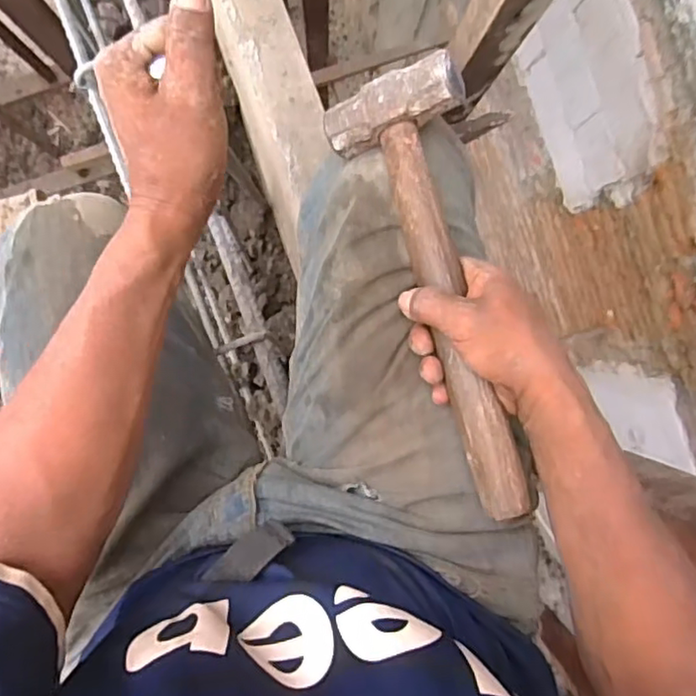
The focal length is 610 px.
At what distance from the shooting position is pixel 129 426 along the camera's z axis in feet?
1.14

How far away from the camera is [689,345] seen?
1.64 meters

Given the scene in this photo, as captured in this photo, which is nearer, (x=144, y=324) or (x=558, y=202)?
(x=144, y=324)

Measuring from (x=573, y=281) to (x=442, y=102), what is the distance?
197.0 centimetres

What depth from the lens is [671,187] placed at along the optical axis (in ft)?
4.84

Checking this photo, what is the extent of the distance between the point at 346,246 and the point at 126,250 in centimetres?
17.1

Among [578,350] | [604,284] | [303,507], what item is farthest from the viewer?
[578,350]

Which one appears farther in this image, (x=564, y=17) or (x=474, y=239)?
(x=564, y=17)

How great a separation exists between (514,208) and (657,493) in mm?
1994

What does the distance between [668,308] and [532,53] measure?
0.89 meters

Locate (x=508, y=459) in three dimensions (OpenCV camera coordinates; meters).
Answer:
(0.103, 0.071, 0.393)

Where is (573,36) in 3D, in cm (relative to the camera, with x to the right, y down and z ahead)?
(60.7, -83.7, 165.0)

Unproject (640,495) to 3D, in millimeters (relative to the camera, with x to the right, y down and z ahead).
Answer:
(178, 90, 372)

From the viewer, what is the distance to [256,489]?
1.425 ft

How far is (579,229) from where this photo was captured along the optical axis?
6.820 ft

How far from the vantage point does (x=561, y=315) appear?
7.960ft

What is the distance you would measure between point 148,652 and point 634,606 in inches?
10.53

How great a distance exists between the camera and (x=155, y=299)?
35.0 centimetres

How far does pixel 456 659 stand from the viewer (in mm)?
277

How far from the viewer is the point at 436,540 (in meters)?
0.42

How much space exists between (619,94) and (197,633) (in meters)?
1.66

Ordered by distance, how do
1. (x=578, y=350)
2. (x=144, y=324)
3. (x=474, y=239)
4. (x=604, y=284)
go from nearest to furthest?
(x=144, y=324) → (x=474, y=239) → (x=604, y=284) → (x=578, y=350)

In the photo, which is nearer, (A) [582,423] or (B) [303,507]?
(A) [582,423]
